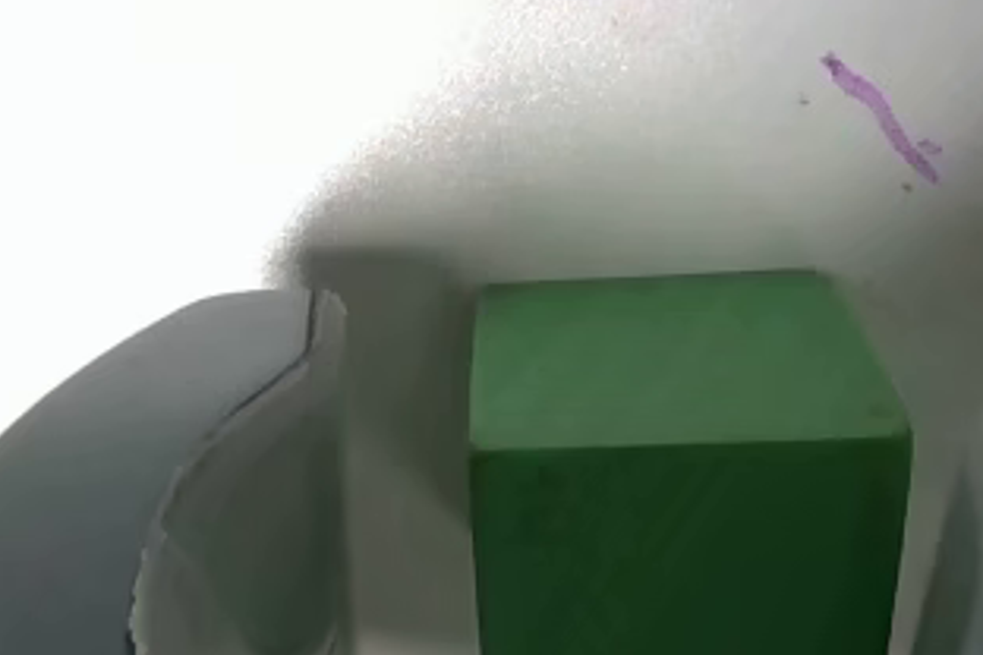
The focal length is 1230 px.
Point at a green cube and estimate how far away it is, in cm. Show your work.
Pixel: (694, 527)
Opposite edges: (474, 522), (902, 522)
Span in the image = 902 − 474 = 428 px
True span ≈ 3.9 cm
Depth = focal length × true span ÷ span in the image = 1230 × 3.9 ÷ 428 = 11.2 cm
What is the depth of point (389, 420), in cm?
15.9
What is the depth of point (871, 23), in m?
0.13
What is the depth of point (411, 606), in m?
0.17
